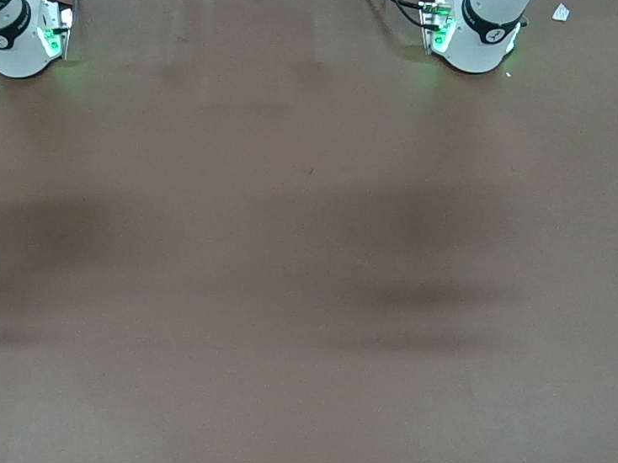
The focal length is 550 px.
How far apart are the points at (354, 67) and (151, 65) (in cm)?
47.4
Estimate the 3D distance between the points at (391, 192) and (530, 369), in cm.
43.2
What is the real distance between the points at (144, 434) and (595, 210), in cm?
101.3
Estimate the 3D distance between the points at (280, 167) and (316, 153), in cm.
8.6
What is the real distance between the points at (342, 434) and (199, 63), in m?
0.864
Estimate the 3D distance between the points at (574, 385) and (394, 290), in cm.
36.2
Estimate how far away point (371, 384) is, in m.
1.031
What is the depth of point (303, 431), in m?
1.009
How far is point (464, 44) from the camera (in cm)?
122.4
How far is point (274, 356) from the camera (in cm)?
105.9
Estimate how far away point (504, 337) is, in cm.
106.3
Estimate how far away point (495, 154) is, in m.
1.206
